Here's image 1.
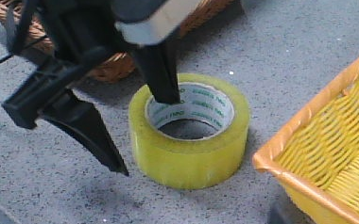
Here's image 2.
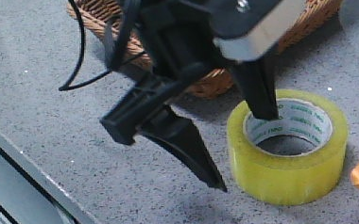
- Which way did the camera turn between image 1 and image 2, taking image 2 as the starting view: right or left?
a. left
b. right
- b
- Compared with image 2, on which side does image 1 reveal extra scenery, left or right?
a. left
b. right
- b
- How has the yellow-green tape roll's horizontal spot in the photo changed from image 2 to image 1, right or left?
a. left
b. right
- a
